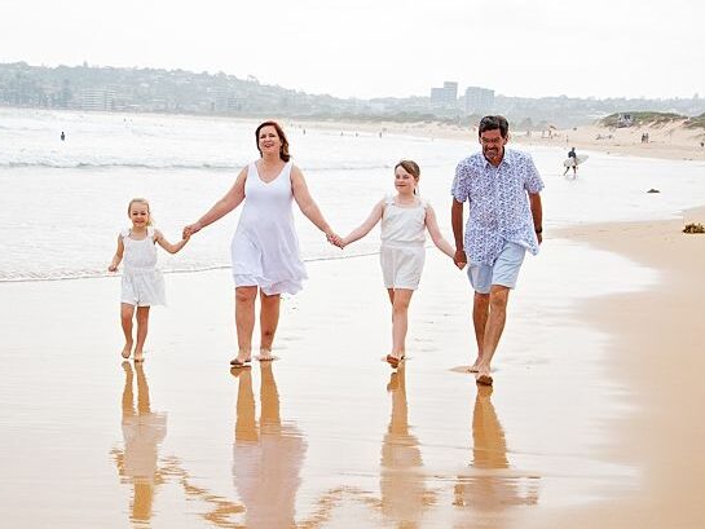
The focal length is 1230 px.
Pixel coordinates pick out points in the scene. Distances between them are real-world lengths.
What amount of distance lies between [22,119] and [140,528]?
6031 cm

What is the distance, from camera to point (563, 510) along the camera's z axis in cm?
472

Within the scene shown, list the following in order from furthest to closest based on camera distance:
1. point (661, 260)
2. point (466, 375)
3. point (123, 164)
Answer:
point (123, 164) → point (661, 260) → point (466, 375)

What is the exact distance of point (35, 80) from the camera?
54134 mm

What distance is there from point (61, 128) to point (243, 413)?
56333 millimetres

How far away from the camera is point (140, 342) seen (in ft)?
25.3

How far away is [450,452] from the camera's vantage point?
558 centimetres

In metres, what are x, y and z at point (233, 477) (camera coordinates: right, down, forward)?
(-0.49, 0.88, 5.05)

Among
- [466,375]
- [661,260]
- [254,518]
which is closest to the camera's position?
[254,518]

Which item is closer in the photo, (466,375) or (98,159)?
(466,375)

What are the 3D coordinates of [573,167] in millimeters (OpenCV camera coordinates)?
(6726, -2951, 38426)

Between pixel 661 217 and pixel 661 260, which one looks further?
pixel 661 217

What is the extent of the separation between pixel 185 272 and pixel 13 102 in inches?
2004

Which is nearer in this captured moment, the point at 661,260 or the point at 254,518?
the point at 254,518

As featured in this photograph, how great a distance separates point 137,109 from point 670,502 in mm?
58520

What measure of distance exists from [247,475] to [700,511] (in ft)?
5.85

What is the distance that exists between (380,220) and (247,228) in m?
1.06

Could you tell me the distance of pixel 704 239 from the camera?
16.5 meters

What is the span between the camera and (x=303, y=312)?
977 centimetres

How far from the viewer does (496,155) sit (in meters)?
7.55

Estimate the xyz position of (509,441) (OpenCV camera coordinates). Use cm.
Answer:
(73, 83, 579)

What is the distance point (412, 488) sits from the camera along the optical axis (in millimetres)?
4941

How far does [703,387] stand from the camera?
7.05 meters
